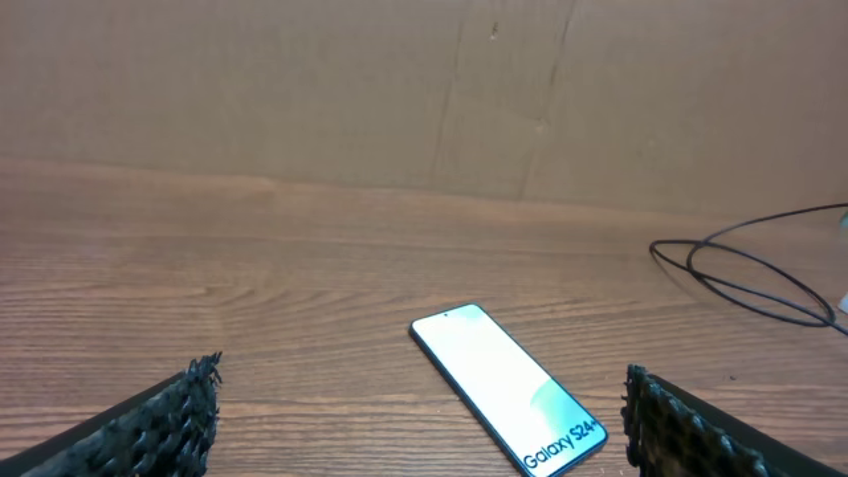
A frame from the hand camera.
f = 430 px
Compared with the jaws, the phone at pixel (543, 428) is off to the right.
The remaining forward travel before the fingers are even with the phone at pixel (543, 428) is 0.136 m.
In this camera frame, the fingers aim at the phone at pixel (543, 428) once they move down.
